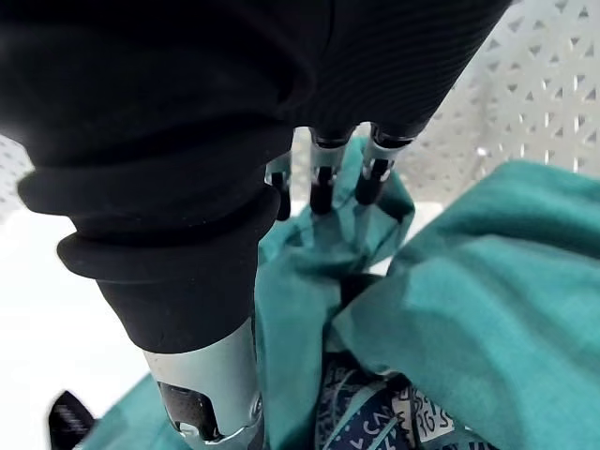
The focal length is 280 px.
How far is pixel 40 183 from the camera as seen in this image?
0.050 meters

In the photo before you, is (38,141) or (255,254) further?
(255,254)

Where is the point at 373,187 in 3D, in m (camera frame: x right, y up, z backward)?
(0.038, 0.024, -0.136)

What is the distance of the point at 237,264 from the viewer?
65mm

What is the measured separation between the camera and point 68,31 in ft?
0.125

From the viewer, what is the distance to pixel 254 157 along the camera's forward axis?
0.052m

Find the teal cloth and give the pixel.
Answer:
[487, 280]

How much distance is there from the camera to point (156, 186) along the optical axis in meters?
0.052

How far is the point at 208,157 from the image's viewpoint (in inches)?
1.90

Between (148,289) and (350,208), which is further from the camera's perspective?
(350,208)

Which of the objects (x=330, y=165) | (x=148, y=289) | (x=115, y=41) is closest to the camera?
(x=115, y=41)

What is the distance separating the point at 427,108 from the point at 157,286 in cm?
7.5

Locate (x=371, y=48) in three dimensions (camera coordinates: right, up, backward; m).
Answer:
(0.017, 0.042, -0.063)

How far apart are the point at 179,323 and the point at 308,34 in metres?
0.065

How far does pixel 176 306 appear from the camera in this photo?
0.065m

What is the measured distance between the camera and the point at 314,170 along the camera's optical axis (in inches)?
6.20

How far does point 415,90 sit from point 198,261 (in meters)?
0.060

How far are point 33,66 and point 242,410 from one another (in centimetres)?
9.1
